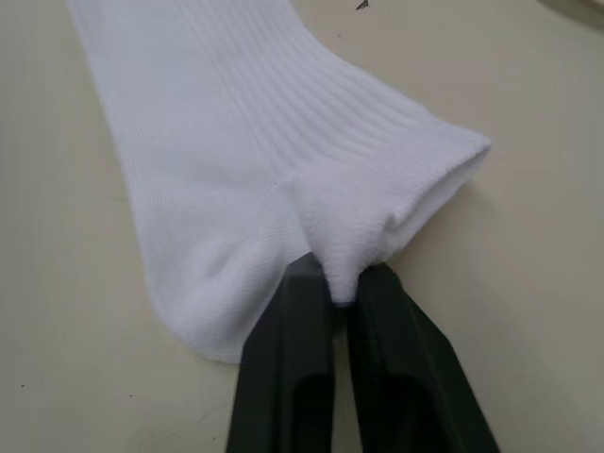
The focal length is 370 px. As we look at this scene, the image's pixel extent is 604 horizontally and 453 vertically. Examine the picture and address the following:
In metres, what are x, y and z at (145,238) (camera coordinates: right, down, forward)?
(-0.043, 0.004, 0.101)

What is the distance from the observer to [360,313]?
0.229 feet

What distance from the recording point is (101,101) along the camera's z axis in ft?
0.402

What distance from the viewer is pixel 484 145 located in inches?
3.67

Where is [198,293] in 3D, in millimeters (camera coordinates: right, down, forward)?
(-26, 18, 94)

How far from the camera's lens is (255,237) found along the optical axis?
0.099 meters

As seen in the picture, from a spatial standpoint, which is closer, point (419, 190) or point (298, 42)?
point (419, 190)

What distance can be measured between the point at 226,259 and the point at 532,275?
82mm

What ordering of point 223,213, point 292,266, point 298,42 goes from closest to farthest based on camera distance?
point 292,266 < point 223,213 < point 298,42

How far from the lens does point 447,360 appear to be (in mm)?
64

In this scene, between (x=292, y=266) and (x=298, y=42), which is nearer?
(x=292, y=266)

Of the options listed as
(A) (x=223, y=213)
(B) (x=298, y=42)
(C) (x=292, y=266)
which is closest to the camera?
(C) (x=292, y=266)

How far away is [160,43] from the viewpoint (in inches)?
5.15

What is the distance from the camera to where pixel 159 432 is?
0.087 meters

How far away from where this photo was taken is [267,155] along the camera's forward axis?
11.4 cm

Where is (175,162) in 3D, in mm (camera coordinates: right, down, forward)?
(-39, -19, 113)

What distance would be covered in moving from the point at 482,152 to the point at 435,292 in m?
0.038

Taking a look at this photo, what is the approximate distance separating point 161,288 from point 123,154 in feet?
0.148

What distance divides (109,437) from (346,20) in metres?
0.151

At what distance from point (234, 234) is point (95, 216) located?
4.2 cm

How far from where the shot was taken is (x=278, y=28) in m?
0.135

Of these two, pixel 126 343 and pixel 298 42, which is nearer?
pixel 126 343

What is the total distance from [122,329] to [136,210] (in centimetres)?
3.3
